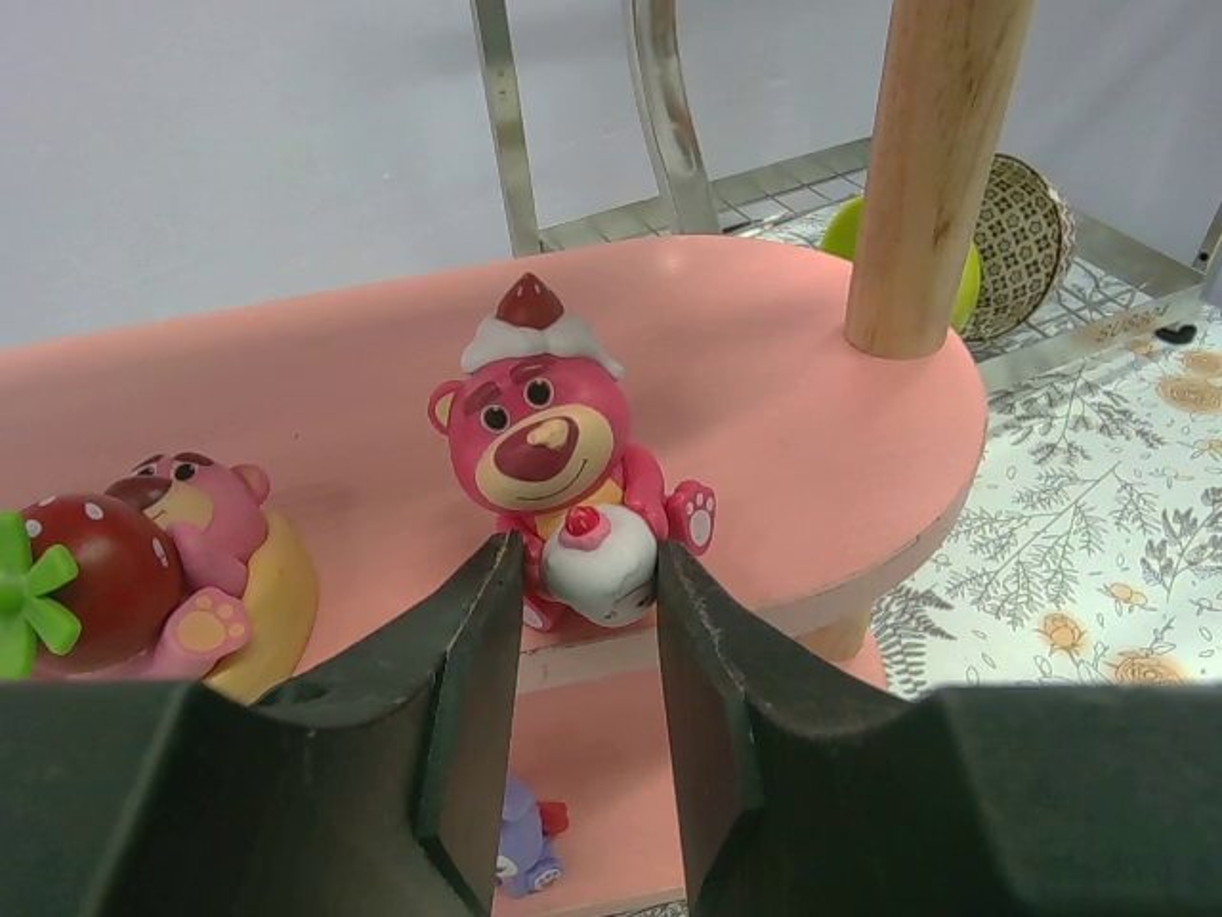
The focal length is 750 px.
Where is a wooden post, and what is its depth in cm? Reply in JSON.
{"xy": [951, 48], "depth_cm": 16.5}
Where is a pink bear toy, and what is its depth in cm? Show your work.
Pixel: (537, 421)
Edge pixels: (464, 487), (626, 407)
Apparent size = √((626 − 464)² + (487 − 407)²) = 181 px
Real size ≈ 3.6 cm
Distance = focal length × real size / apparent size = 750 × 3.6 / 181 = 14.9 cm
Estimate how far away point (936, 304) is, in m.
0.21
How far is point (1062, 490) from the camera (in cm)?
43.0
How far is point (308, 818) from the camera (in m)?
0.04
